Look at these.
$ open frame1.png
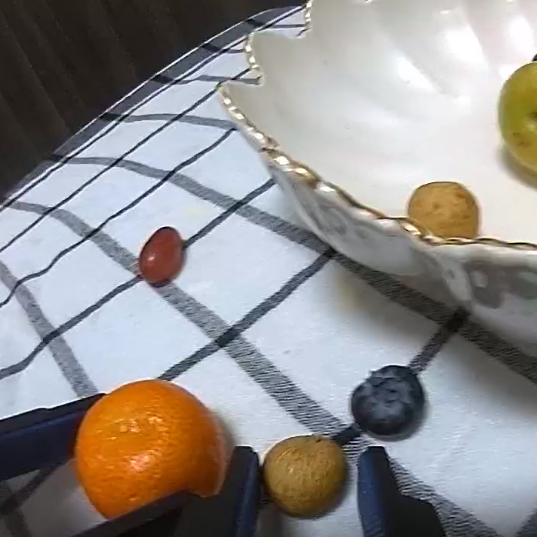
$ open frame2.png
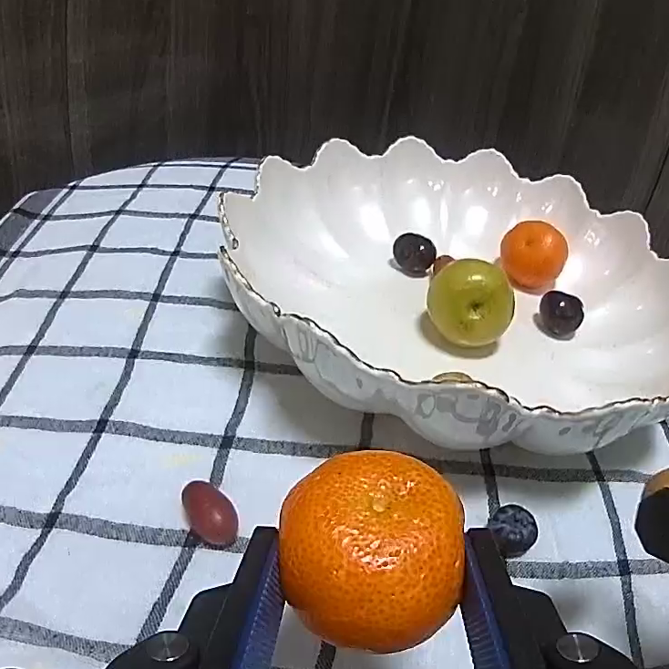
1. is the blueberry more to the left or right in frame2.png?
right
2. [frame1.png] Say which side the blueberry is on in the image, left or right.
right
